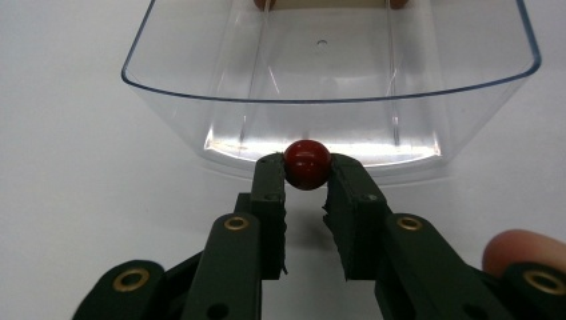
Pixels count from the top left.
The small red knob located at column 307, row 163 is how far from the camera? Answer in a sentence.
The z-distance from the camera to the small red knob located at column 307, row 163 is 101 millimetres.
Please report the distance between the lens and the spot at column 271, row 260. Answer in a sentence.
The camera is separated from the spot at column 271, row 260 by 80 millimetres.
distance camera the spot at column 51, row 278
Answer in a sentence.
The z-distance from the camera to the spot at column 51, row 278 is 125 millimetres.
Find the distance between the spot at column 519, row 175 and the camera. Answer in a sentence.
The spot at column 519, row 175 is at a depth of 121 millimetres.
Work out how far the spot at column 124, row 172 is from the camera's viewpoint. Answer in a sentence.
The depth at the spot at column 124, row 172 is 151 millimetres.
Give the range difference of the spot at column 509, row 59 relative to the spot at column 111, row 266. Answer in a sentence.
With the spot at column 111, row 266 set to zero depth, the spot at column 509, row 59 sits at 32 millimetres.
